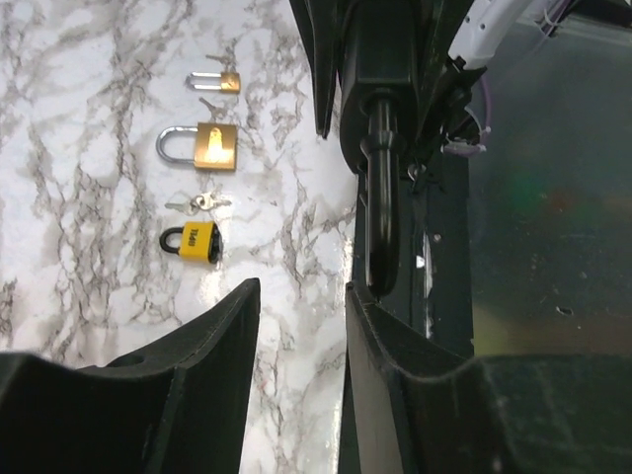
The difference in camera distance, pixel (516, 30) minus pixel (378, 335), is 59.3 centimeters.
The depth at pixel (184, 306) is 44.0 centimeters.
Pixel (468, 311) is at a depth of 49.1 centimeters.
As the crow flies, pixel (36, 301) to pixel (520, 107) is 72.8 centimeters.
